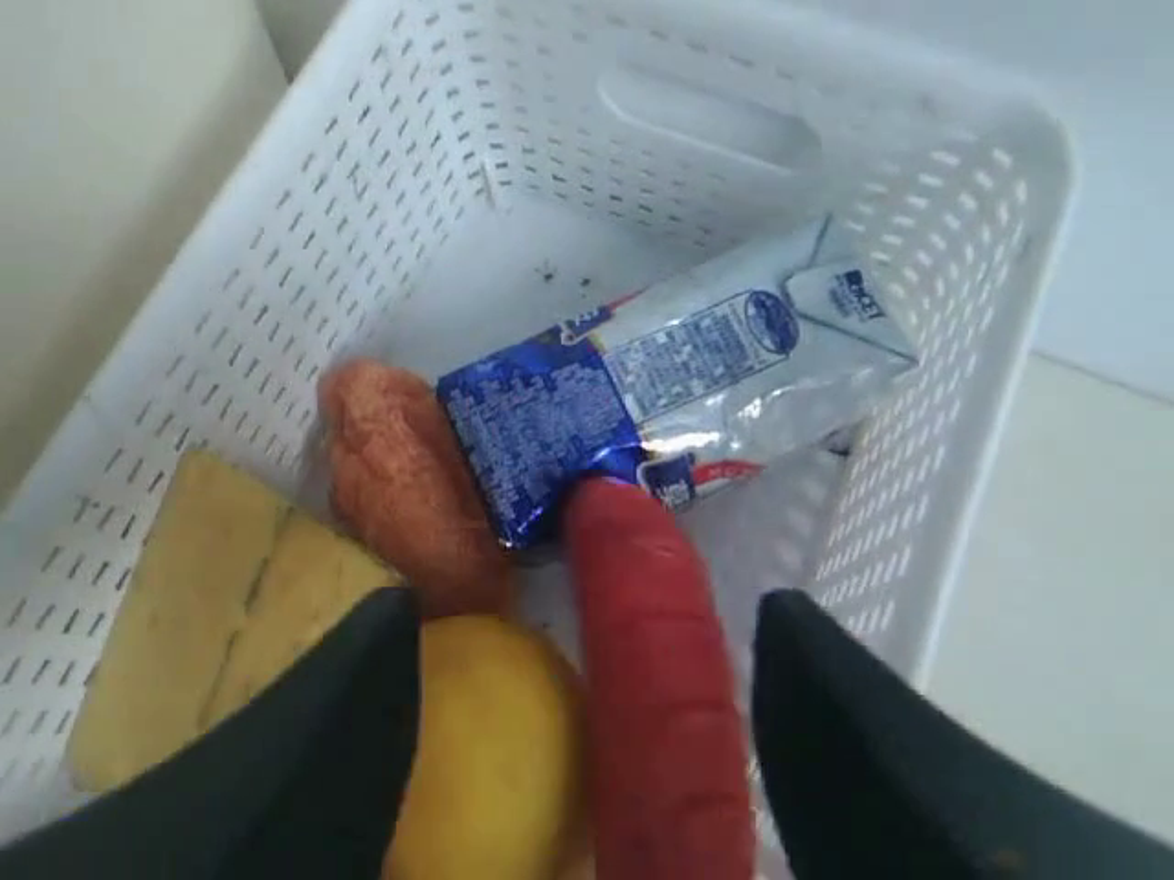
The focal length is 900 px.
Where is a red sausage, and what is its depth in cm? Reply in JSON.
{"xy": [683, 714], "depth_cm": 14.5}
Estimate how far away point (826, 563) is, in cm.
21.7
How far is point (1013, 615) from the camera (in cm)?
22.1
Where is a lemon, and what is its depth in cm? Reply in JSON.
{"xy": [490, 811], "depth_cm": 16.4}
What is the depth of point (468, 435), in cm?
19.4
